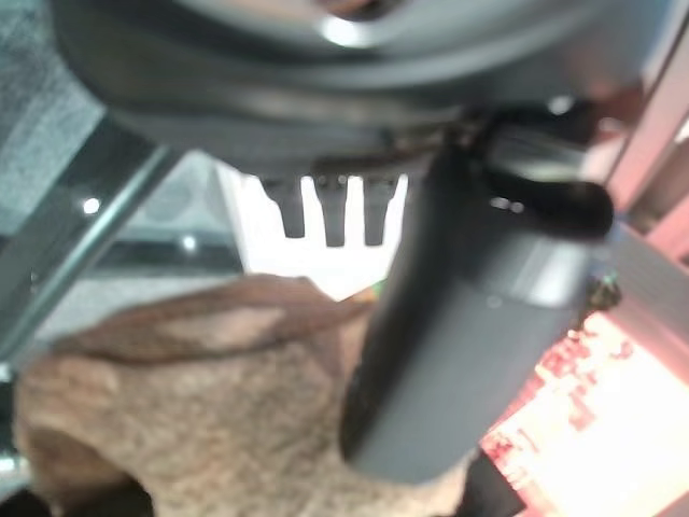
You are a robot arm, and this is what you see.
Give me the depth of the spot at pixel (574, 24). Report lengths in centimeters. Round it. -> Around 4 centimeters
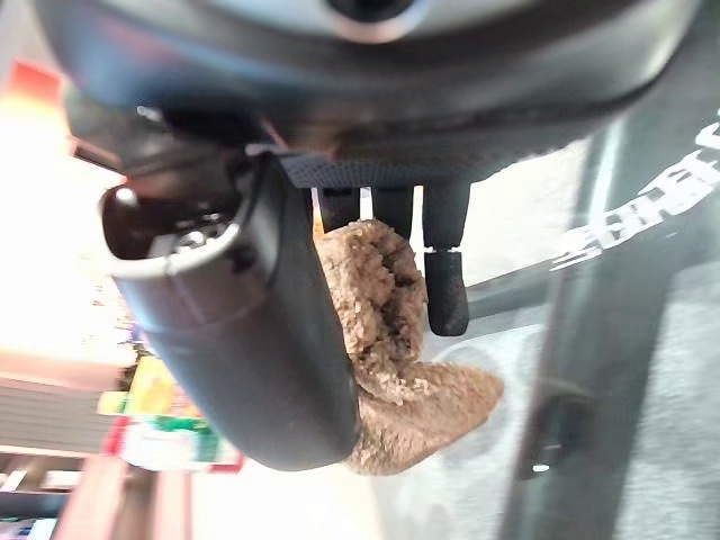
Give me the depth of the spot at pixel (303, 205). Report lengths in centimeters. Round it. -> Around 7 centimeters
